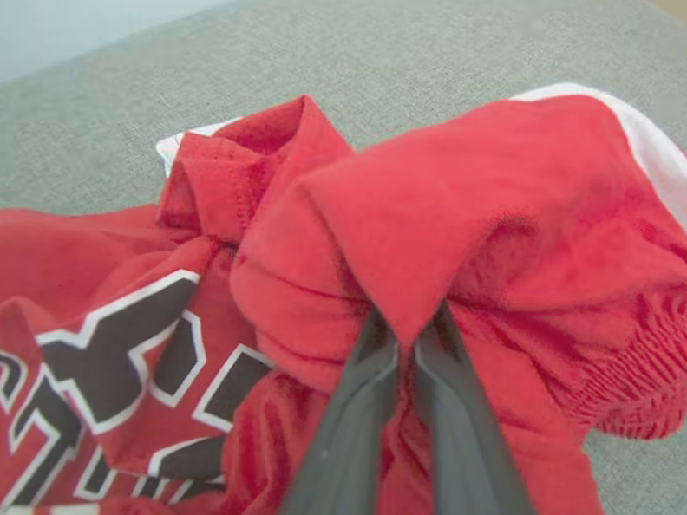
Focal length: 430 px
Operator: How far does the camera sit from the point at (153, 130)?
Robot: Roughly 0.265 meters.
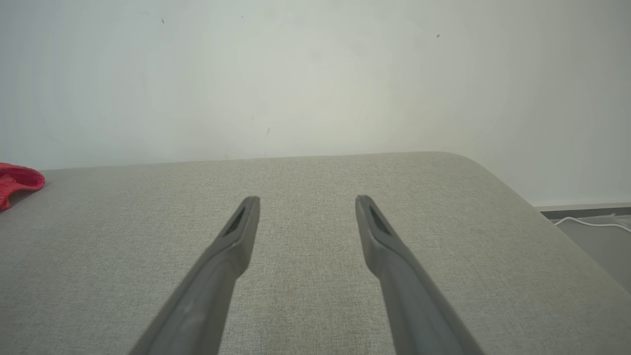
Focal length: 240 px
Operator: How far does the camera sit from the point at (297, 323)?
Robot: Roughly 0.201 meters.
